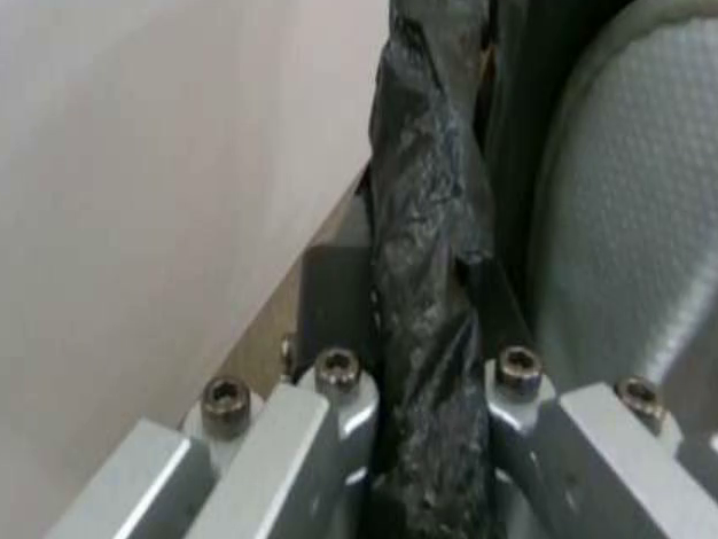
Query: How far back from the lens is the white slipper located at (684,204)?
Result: Approx. 14.9cm.
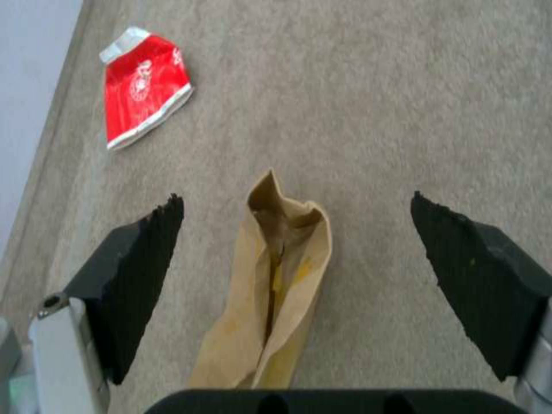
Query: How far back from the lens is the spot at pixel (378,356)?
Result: Approx. 21.6cm.
